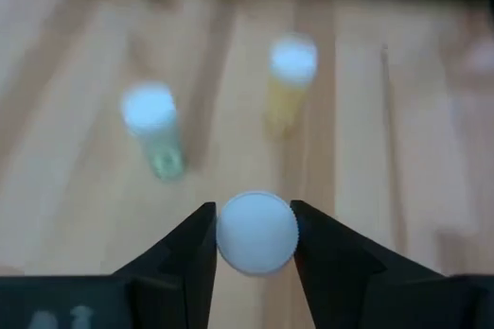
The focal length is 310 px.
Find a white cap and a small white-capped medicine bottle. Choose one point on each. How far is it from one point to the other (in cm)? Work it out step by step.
White cap: at (257, 231), depth ≈ 9.3 cm
Small white-capped medicine bottle: at (147, 107), depth ≈ 15.7 cm
Offset in the image plane ≈ 7.0 cm
Depth offset = 15.7 - 9.3 = 6.4 cm
Straight-line distance = √(offset in the image plane² + depth offset²) = √(7.0² + 6.4²) = 9.5 cm
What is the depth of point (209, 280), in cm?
8.5
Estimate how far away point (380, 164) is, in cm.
21.0
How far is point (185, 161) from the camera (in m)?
0.210
